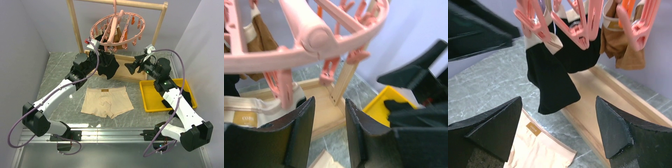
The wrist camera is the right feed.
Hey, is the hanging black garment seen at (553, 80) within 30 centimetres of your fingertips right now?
yes
